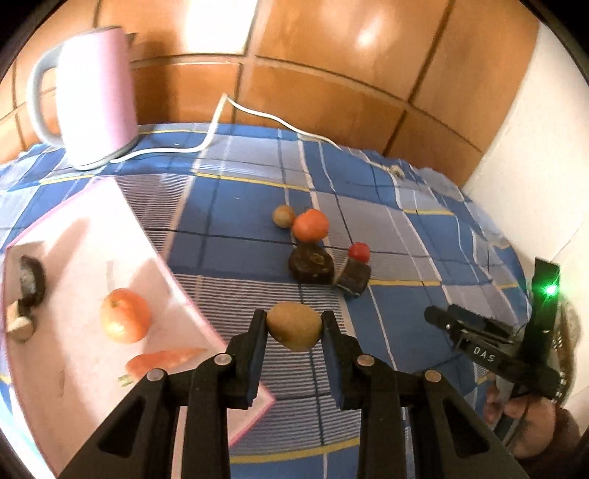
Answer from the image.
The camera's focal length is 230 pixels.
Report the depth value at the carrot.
about 122 mm
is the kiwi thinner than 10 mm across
no
